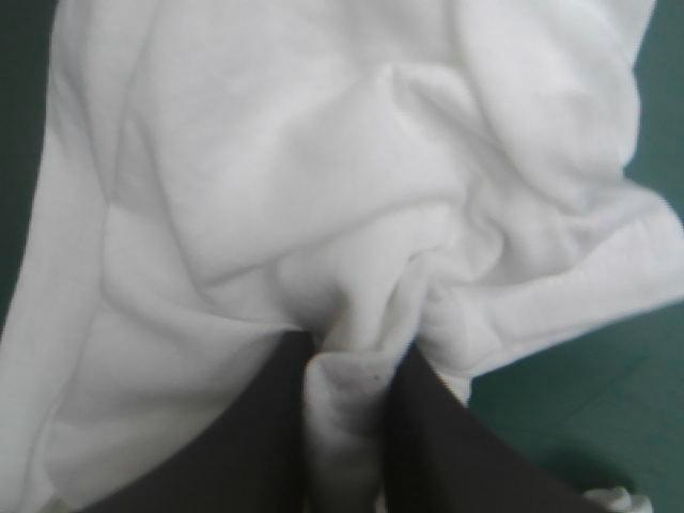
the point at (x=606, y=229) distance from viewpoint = 11.1 cm
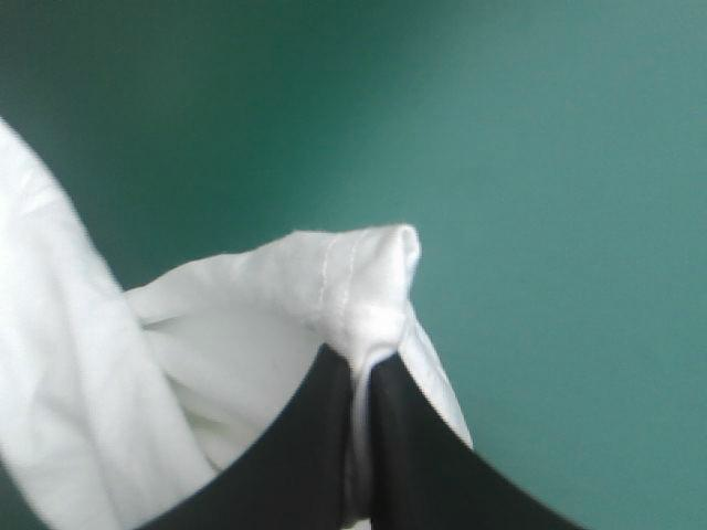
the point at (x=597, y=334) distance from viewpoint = 24.4 cm
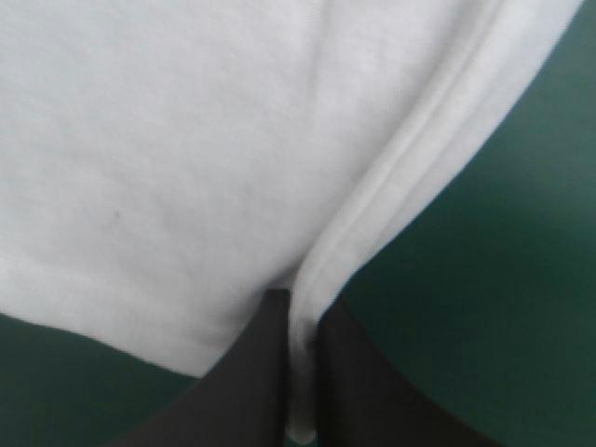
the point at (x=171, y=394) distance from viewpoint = 14.0 cm
